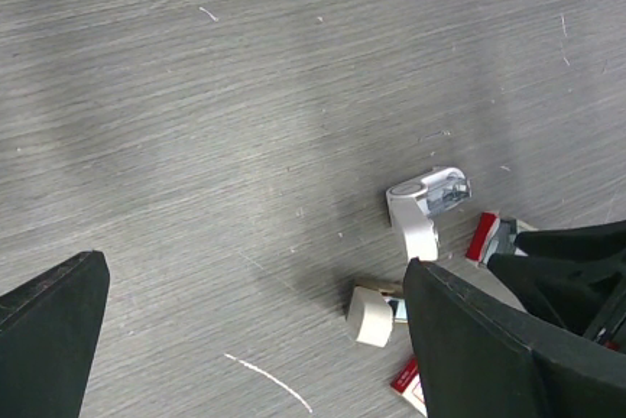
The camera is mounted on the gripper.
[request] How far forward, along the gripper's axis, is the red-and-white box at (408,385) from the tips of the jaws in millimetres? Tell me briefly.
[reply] 65mm along the approach axis.
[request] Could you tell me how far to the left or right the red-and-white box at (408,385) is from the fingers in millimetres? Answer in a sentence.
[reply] I'd say 101mm to the right.
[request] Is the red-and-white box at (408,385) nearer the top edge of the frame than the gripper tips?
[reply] No.
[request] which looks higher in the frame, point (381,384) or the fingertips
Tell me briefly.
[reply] The fingertips are higher in the frame.
